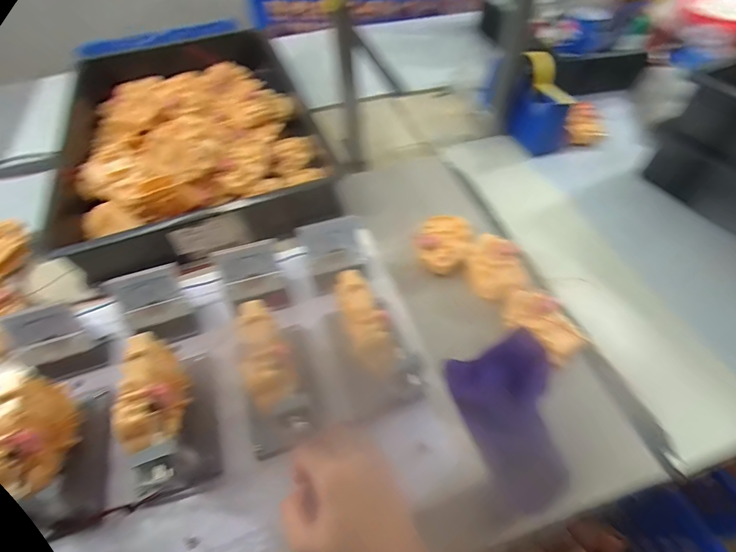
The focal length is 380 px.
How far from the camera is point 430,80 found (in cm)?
123.7

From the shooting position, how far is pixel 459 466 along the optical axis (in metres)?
0.33

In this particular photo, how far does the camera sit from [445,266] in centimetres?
51.2

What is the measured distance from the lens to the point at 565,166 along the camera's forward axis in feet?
2.33

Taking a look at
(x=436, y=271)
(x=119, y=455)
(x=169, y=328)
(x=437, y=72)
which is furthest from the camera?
(x=437, y=72)

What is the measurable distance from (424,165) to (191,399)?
21.34 inches

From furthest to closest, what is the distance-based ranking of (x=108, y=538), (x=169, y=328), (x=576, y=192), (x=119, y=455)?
(x=576, y=192)
(x=169, y=328)
(x=119, y=455)
(x=108, y=538)

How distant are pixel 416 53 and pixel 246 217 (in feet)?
2.97

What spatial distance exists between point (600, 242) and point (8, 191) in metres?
1.10

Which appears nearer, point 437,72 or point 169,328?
point 169,328

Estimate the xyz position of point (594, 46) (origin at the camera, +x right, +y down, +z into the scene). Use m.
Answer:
(0.464, -0.472, 0.774)

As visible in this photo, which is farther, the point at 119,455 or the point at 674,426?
the point at 674,426

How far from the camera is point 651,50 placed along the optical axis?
30.28 inches

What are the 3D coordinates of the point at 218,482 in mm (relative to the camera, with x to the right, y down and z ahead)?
(-129, 178, 327)

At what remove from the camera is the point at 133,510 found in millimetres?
316

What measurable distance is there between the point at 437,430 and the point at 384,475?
7.9cm

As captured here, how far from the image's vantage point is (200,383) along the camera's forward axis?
361 mm

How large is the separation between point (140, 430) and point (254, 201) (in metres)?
0.31

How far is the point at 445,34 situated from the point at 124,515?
131.3 centimetres

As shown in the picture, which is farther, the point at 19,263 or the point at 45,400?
the point at 19,263

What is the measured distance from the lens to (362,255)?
43.3 cm

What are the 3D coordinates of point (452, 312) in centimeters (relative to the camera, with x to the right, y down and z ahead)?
(11.0, 4.7, 49.0)

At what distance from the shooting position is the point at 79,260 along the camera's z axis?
1.580ft
